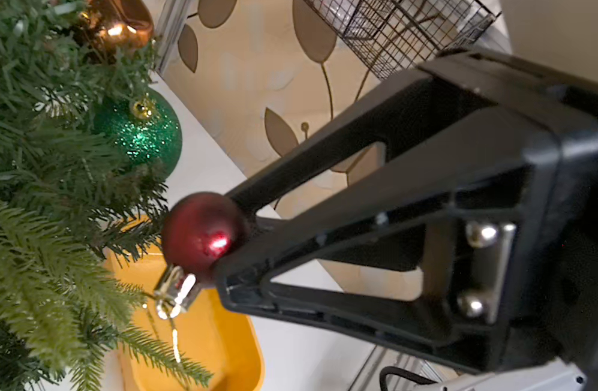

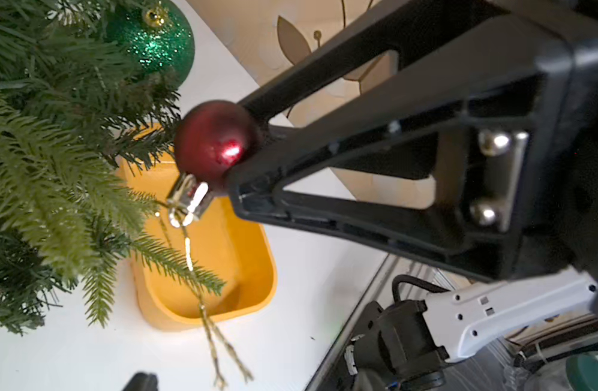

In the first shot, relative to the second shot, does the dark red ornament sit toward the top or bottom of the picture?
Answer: Bottom
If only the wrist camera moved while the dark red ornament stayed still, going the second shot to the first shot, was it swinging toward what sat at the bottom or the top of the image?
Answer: The top
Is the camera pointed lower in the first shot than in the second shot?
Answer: No
